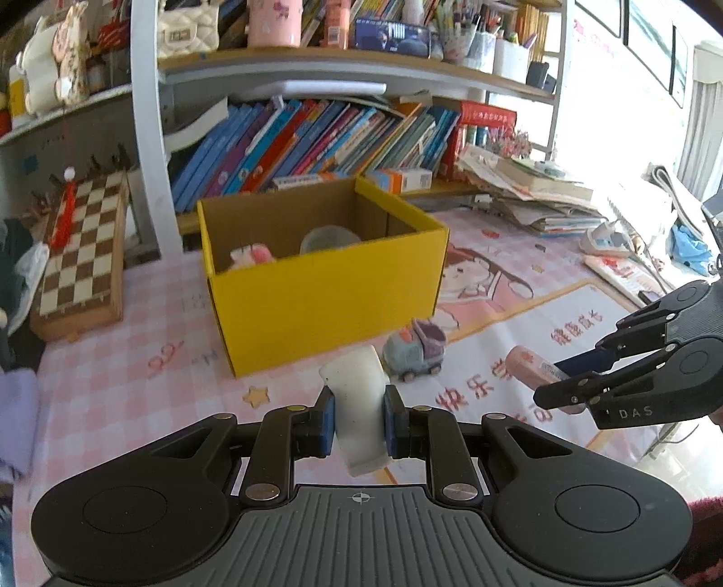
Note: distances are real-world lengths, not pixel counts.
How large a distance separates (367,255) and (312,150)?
0.409 meters

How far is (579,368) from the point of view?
21.0cm

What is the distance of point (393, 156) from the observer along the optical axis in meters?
0.681

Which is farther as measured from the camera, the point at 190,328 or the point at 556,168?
the point at 556,168

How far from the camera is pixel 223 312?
0.870 feet

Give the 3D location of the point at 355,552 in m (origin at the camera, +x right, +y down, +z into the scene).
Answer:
(-0.001, 0.039, 0.045)

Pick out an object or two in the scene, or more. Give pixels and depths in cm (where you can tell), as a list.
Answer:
- white block (359, 407): 12.7 cm
- open yellow cardboard box (326, 294): 30.8 cm
- chessboard (82, 258): 34.5 cm
- round container (330, 239)
- pink toy (253, 255)

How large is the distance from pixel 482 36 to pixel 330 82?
36.5 cm

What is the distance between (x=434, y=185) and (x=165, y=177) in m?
0.568

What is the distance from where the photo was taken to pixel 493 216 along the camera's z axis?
71.6 cm

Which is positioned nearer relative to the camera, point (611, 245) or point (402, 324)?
point (402, 324)

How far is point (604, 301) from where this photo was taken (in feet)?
1.518

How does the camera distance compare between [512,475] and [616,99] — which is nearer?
[512,475]

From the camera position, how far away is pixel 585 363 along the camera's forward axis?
0.206 meters

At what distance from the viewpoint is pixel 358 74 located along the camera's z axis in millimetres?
671

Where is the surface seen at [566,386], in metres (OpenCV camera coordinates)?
(0.131, 0.048, 0.185)

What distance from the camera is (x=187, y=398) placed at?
287 mm

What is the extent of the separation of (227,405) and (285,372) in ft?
0.222
